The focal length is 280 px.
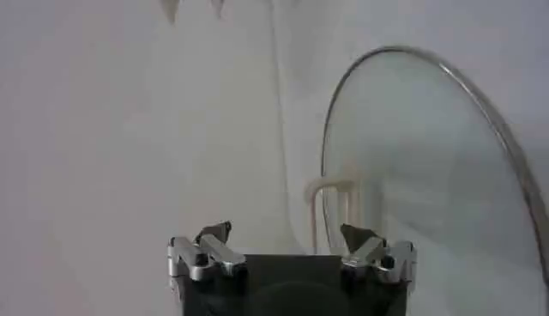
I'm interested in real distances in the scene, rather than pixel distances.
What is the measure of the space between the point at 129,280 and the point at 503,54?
785 mm

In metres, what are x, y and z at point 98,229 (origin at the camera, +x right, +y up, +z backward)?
(-0.401, -0.164, -0.647)

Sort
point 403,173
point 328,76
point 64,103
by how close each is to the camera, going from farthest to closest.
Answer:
point 64,103, point 328,76, point 403,173

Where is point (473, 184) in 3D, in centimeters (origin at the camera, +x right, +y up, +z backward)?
(11.9, -1.5, -16.7)

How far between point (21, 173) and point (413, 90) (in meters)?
0.76

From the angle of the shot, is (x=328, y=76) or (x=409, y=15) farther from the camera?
(x=328, y=76)

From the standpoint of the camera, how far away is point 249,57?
647 millimetres

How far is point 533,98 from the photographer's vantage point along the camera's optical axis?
125mm

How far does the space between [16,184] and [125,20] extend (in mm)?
419

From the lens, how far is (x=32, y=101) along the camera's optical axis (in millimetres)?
584

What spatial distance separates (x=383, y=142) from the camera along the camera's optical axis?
252 mm

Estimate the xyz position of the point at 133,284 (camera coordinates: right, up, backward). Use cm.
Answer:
(-33.6, -30.4, -67.8)

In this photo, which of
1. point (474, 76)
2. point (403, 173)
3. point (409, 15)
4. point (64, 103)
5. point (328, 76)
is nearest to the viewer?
point (474, 76)

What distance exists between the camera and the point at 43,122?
594mm

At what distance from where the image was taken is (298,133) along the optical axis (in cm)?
54.4

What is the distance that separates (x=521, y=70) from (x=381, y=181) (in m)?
0.15

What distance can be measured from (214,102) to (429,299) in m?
0.55

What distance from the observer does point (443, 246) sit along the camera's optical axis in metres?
0.20

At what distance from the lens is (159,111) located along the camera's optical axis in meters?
0.63

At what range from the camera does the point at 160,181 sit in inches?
25.78

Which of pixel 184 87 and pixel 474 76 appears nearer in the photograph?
pixel 474 76

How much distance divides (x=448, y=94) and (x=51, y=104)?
0.71 m

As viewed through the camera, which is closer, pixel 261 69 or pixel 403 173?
pixel 403 173
